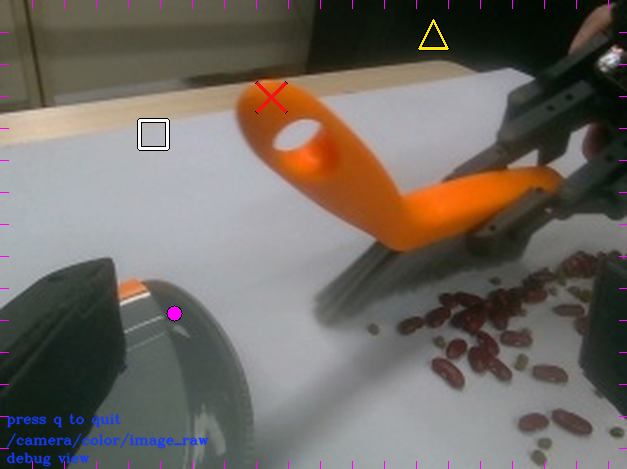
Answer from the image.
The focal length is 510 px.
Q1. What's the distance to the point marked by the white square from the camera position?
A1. It's about 0.381 m away.

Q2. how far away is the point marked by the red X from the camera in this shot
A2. About 0.147 m.

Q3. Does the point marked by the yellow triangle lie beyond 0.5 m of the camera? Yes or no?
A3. Yes.

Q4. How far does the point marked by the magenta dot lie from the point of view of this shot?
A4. Roughly 0.218 m from the viewpoint.

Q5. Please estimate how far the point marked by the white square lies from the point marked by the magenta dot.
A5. The distance is about 0.205 m.

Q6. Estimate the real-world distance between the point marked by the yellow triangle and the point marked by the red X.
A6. About 1.325 m apart.

